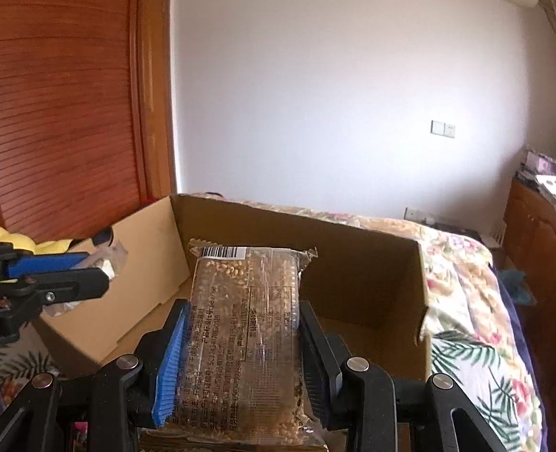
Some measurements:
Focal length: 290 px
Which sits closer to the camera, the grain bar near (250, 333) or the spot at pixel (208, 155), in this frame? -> grain bar near (250, 333)
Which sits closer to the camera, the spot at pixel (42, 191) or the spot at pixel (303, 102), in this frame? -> spot at pixel (42, 191)
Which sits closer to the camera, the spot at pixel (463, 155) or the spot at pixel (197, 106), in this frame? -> spot at pixel (463, 155)
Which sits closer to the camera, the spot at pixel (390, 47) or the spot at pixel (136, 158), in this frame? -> spot at pixel (136, 158)
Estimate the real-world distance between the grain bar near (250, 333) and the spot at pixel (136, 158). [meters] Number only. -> 1.23
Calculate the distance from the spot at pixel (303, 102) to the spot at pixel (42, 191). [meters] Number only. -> 1.58
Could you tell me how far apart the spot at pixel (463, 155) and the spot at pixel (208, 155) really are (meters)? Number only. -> 1.83
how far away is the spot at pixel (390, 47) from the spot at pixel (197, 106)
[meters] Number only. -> 1.43
